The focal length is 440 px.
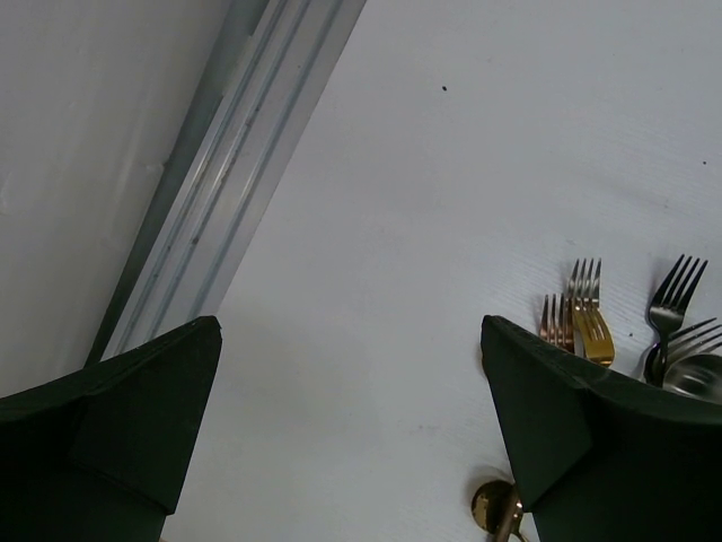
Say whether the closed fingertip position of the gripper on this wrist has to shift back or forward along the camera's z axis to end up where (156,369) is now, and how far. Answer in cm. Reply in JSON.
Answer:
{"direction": "back", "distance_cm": 4.3}

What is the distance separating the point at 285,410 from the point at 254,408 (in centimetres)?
2.8

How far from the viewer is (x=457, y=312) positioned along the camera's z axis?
1.195 feet

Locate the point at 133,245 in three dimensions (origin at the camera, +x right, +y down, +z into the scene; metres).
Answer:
(-0.242, -0.033, 0.460)

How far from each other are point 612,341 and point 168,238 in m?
0.406

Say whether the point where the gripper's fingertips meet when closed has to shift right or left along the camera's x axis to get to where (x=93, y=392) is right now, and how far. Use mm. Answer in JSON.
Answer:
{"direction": "left", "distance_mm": 46}

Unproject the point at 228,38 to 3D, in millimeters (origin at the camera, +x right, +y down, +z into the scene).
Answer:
(-152, -266, 488)

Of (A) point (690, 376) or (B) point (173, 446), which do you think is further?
(A) point (690, 376)

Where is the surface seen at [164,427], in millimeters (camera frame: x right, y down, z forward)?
(-51, 38, 111)

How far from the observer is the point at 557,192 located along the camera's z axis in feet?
1.202

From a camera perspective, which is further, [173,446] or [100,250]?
[100,250]

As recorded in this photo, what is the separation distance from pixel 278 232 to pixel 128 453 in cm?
30.5

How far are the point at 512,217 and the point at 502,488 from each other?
0.707ft

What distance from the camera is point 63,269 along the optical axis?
1.246 ft

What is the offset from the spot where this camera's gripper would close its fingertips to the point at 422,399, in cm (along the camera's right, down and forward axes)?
(5.3, 8.3, 21.0)

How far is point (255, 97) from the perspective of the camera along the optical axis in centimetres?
42.5

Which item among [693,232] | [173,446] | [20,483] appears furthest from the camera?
[693,232]

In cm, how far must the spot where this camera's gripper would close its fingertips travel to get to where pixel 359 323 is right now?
22.3

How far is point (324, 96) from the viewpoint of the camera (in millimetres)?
398

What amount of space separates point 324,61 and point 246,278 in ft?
0.706

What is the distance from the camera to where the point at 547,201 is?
36.6cm

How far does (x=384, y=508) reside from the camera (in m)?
0.353

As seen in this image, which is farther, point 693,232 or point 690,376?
point 693,232

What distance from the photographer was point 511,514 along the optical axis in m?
0.332

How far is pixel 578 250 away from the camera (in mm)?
359

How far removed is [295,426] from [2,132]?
0.293 meters

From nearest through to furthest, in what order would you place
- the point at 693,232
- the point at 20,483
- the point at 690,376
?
the point at 20,483, the point at 690,376, the point at 693,232
